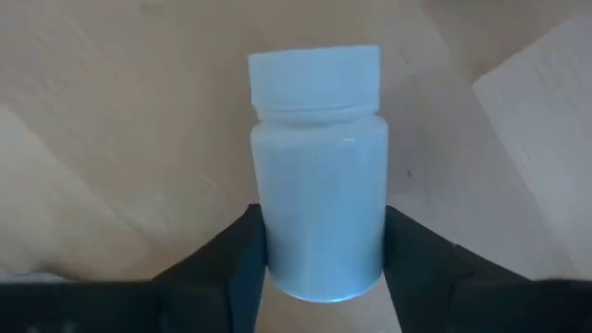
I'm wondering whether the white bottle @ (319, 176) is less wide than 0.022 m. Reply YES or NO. NO
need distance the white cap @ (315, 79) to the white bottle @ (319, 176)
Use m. About 0.025 m, straight-line.
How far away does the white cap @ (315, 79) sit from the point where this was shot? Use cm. 7.4 cm from the camera.
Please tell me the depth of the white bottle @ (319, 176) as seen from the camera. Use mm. The depth is 78 mm.
